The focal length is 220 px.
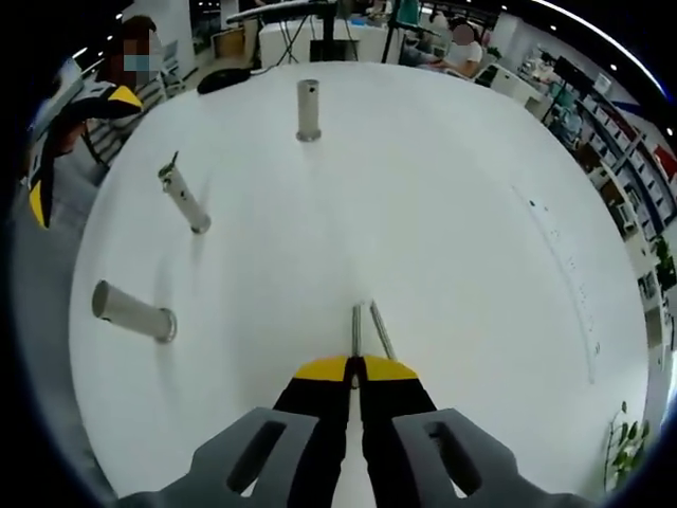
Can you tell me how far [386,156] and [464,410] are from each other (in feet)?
0.74

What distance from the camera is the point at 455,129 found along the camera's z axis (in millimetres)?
259

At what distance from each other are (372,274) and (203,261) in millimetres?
121

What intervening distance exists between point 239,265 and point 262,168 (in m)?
0.10

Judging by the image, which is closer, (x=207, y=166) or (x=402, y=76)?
(x=207, y=166)

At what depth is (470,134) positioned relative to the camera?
0.853 ft

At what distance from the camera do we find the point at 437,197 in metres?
0.19

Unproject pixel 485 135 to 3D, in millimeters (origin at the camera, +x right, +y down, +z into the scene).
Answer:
(215, -195, 271)

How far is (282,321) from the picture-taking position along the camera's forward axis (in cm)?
12.7

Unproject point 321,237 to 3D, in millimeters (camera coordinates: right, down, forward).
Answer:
(-20, -14, 155)

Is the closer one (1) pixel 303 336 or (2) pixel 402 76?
(1) pixel 303 336

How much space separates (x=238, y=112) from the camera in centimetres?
23.1

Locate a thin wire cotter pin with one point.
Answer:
(358, 329)

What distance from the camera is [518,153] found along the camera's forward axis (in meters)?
0.27

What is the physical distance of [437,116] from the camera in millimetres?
269

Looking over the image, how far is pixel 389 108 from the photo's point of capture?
0.852ft

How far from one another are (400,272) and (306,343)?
0.251 feet
